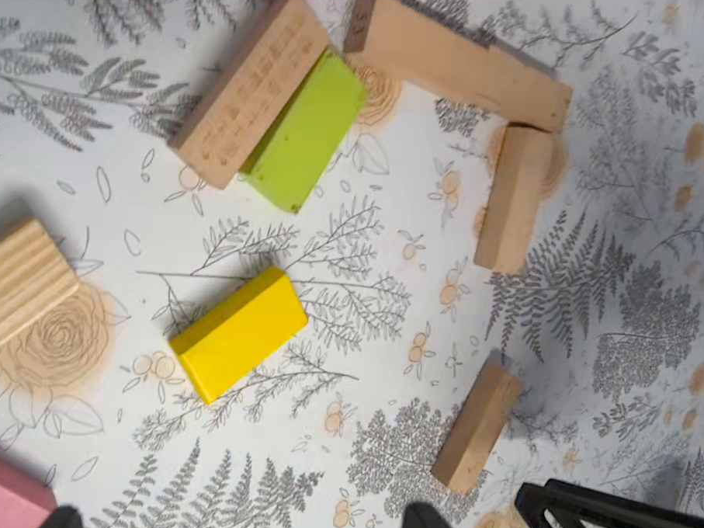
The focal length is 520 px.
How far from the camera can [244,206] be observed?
22.2 centimetres

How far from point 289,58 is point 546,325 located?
0.861ft

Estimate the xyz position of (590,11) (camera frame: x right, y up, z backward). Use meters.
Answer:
(0.133, 0.140, -0.337)

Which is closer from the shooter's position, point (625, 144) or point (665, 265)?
point (625, 144)

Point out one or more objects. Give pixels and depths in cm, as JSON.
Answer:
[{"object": "green block", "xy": [305, 131], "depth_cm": 21.5}, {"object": "plain tan block", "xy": [249, 90], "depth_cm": 19.5}]

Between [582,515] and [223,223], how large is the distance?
233 mm

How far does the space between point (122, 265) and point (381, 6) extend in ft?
0.486

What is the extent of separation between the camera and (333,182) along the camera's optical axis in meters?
0.249

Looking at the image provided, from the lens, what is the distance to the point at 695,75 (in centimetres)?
42.9

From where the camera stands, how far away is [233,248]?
0.731 ft

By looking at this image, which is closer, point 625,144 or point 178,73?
point 178,73

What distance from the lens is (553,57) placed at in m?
0.326

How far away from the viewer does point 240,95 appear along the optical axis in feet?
0.633

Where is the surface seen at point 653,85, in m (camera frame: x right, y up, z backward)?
(0.194, 0.114, -0.399)

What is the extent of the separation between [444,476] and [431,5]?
249 mm

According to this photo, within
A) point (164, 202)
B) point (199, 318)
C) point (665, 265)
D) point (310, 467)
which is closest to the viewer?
point (164, 202)

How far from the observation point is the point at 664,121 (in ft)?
1.377

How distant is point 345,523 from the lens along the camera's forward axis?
311mm
